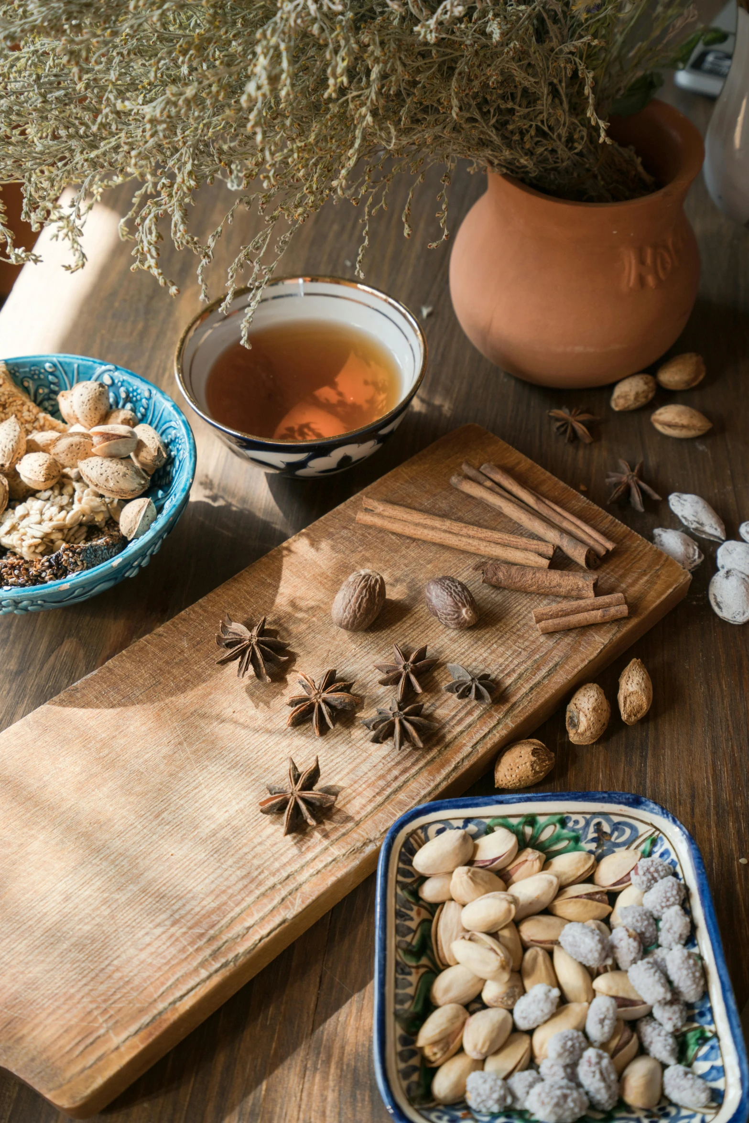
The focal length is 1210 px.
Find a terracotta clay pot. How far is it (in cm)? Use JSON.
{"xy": [583, 267], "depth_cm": 51.6}
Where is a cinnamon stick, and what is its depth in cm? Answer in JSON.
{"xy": [456, 527], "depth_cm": 50.9}
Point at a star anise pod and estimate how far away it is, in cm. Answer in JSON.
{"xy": [298, 797], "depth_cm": 43.4}
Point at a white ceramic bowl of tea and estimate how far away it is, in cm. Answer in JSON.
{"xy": [303, 374], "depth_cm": 54.4}
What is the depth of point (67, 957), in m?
0.408
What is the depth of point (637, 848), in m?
0.417
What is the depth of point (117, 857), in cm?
42.8
